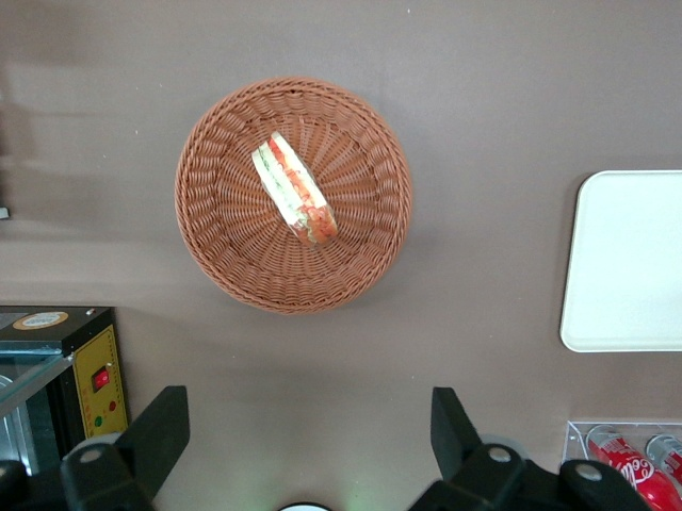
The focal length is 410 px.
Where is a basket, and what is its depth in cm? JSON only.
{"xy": [218, 257], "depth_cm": 55.1}
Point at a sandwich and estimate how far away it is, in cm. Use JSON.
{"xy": [293, 188], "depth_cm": 46.2}
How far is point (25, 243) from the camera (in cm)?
58.4
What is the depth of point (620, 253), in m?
0.582
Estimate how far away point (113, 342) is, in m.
0.598
